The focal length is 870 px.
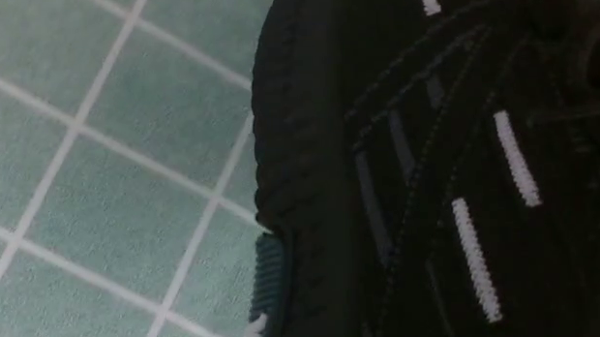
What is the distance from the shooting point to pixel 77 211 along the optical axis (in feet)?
0.84

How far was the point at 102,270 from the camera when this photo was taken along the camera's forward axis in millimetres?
253

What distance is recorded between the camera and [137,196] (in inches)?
10.34

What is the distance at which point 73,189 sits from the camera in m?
0.26

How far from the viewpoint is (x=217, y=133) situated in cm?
27.8

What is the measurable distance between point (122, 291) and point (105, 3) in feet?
0.30

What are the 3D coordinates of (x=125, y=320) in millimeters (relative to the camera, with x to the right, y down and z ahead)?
(-51, 44, 251)

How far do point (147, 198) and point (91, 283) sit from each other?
0.03 meters

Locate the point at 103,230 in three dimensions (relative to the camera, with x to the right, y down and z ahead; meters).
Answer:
(-0.059, 0.018, 0.256)

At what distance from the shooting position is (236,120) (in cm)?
28.1

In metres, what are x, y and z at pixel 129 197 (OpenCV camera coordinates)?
(-0.052, 0.008, 0.262)

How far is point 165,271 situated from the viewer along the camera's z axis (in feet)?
0.85

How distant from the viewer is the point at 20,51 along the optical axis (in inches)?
10.28

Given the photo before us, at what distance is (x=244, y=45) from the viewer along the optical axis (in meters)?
0.29
